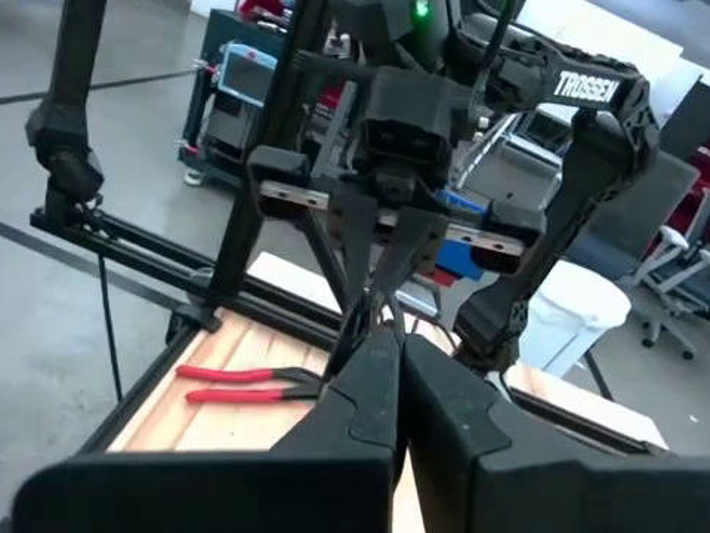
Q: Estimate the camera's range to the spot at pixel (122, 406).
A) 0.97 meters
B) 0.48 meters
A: B)
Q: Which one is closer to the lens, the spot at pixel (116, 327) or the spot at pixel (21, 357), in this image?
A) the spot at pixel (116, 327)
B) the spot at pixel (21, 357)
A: B)
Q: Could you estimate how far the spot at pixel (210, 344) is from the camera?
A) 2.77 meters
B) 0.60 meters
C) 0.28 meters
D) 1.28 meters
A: B)
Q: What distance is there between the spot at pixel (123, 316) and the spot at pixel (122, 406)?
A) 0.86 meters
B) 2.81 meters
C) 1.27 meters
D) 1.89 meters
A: C)
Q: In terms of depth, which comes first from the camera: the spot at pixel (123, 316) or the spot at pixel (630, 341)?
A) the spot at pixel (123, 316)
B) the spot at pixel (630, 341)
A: A)
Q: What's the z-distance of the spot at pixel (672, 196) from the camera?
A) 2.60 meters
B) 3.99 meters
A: A)
